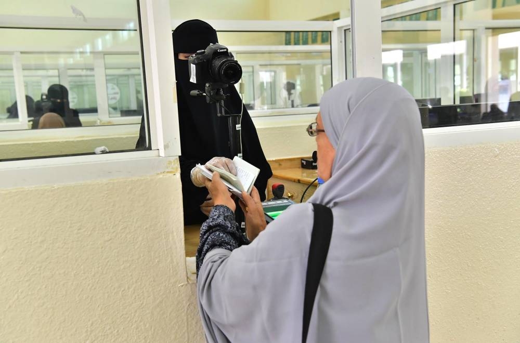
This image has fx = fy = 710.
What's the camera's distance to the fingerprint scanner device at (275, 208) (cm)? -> Roughly 220.2 cm.
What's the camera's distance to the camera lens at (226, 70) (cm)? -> Roughly 200.3 cm.
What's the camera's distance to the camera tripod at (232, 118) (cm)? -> Roughly 213.4 cm.
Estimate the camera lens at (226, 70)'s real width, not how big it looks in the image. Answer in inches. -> Somewhere near 2.9 in.
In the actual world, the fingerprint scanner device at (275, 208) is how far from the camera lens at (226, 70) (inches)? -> Approximately 18.4 in.
